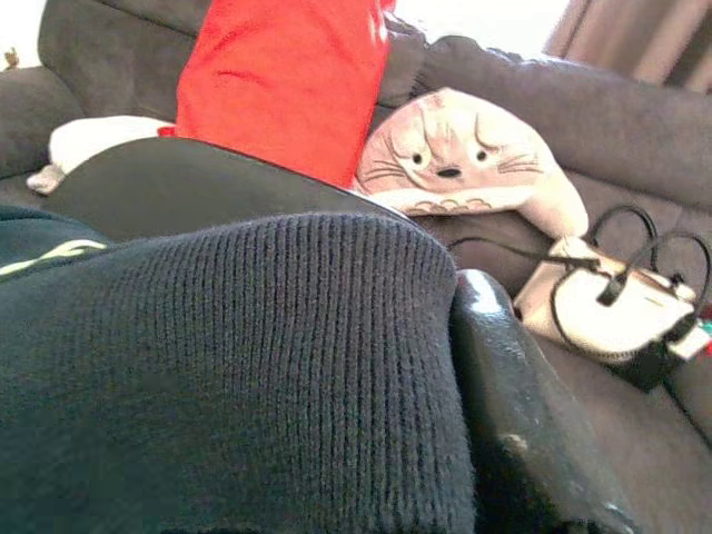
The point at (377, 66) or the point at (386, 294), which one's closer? the point at (386, 294)
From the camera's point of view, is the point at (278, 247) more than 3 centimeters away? yes
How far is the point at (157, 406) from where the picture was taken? 6.2 centimeters
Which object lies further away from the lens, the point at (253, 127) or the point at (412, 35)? the point at (412, 35)
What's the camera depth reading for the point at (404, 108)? 89.3 centimeters
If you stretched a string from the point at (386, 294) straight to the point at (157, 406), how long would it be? 3.5 centimeters
